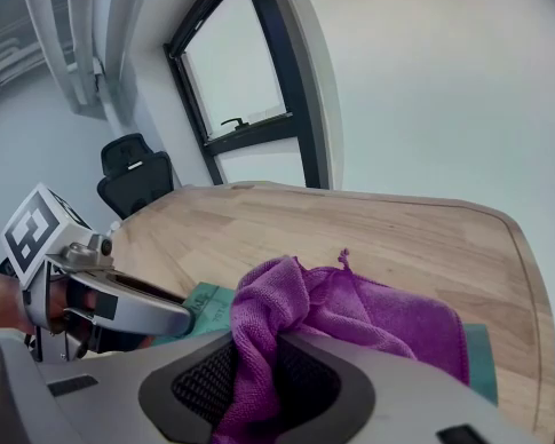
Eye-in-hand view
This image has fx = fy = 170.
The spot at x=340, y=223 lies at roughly 0.278 m from the camera.
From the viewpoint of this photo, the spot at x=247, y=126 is 0.880 m away.
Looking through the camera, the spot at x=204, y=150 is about 1.212 m away.
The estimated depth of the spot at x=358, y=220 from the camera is 0.273 m.
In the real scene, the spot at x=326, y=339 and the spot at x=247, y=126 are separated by 1.006 m, point to point.
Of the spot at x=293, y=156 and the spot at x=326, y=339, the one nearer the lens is the spot at x=326, y=339.
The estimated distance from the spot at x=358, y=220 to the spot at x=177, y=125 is 1.321 m.
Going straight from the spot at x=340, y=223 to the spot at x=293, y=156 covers 0.600 m.
